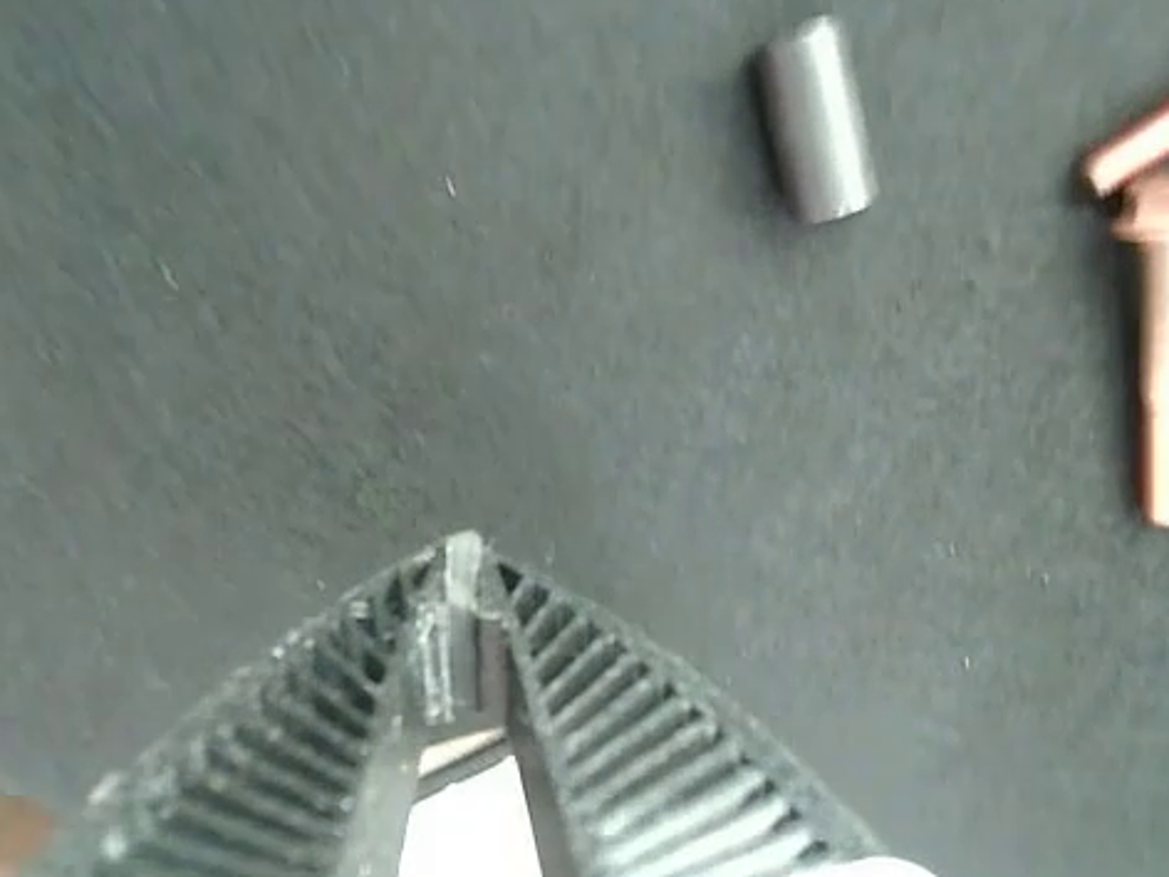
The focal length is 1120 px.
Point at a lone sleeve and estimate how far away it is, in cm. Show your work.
Position in the image: (816, 120)
Opposite edges: (793, 27), (837, 218)
Apparent size = √((837 - 793)² + (218 - 27)²) = 196 px
Real size ≈ 3.8 cm
Depth = focal length × real size / apparent size = 1120 × 3.8 / 196 = 21.7 cm
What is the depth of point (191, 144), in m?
0.23
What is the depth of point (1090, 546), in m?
0.25
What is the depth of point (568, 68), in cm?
22.7
